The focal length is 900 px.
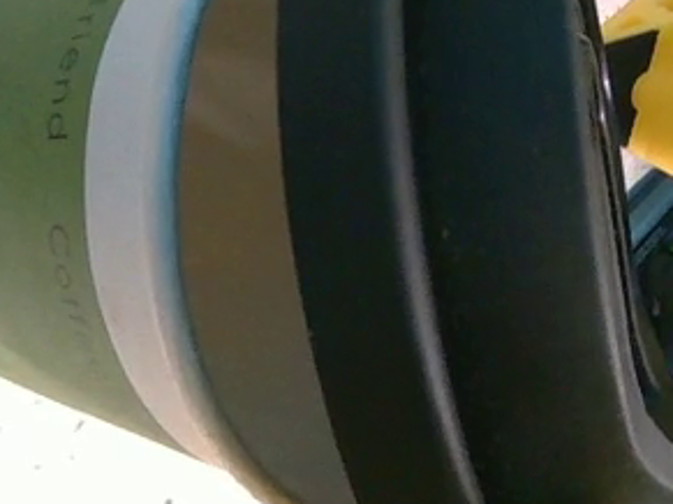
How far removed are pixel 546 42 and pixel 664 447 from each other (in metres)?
0.041

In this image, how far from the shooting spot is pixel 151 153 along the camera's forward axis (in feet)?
0.278

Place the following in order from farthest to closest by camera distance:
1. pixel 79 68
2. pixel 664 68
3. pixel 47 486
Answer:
1. pixel 47 486
2. pixel 664 68
3. pixel 79 68

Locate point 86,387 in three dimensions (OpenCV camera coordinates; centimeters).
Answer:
(-2.9, 1.6, 10.9)

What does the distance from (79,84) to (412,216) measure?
45mm

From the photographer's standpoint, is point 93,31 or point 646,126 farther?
point 646,126

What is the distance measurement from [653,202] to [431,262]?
43.1 cm

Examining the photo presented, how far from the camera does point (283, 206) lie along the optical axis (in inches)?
3.03

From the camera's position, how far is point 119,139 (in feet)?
0.291

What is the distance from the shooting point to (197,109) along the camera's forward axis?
83 millimetres

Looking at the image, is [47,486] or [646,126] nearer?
[646,126]

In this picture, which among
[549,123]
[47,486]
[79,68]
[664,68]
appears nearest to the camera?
[549,123]

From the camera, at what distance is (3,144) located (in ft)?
0.348

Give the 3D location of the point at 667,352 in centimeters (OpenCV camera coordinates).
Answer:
(17.0, 5.2, 44.7)

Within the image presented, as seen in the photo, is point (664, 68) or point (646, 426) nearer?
point (646, 426)

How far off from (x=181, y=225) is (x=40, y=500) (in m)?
0.142

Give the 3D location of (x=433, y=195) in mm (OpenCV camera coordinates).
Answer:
(8, -5, 73)

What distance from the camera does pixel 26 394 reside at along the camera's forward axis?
20.0cm

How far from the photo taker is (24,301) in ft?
0.355

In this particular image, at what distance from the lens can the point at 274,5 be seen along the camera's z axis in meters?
0.081

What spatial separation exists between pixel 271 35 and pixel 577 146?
0.094 feet

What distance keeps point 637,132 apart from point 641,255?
304mm

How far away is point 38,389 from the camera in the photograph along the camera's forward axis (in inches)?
5.12
